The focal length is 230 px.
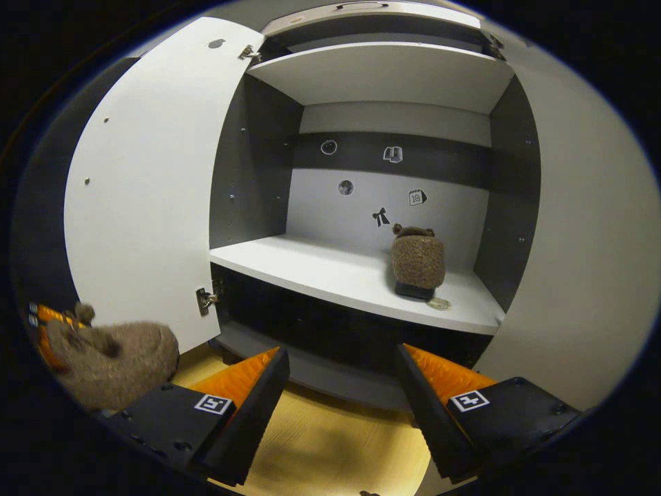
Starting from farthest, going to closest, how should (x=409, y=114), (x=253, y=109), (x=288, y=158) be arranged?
(x=288, y=158) > (x=409, y=114) > (x=253, y=109)

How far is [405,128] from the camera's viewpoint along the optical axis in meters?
0.430

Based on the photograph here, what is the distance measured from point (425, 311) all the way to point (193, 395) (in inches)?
9.44

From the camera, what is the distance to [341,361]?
1.202ft

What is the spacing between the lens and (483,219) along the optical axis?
1.311 ft

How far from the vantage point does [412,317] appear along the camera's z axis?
8.99 inches

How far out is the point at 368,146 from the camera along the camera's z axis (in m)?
0.474

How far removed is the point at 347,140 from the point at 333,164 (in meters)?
0.082

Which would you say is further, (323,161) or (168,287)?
(323,161)

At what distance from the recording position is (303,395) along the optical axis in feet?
1.233

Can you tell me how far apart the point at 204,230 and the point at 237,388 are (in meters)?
0.323

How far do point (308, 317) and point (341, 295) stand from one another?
0.292 metres

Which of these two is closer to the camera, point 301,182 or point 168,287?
point 168,287

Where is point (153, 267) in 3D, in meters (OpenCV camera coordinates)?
(-0.268, 0.031, 0.250)

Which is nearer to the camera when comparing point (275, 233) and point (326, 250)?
point (326, 250)

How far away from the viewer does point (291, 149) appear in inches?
20.71

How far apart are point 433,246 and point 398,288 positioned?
8.0 centimetres

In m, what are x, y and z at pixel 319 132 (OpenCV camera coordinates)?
(-0.031, -0.347, 0.510)

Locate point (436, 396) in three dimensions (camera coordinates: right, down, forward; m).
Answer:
(0.049, 0.079, 0.072)

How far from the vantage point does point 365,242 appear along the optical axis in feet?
1.721

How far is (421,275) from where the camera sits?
249mm

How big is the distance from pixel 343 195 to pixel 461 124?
0.366 metres

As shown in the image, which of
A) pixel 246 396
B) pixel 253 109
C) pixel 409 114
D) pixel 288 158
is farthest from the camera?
pixel 288 158
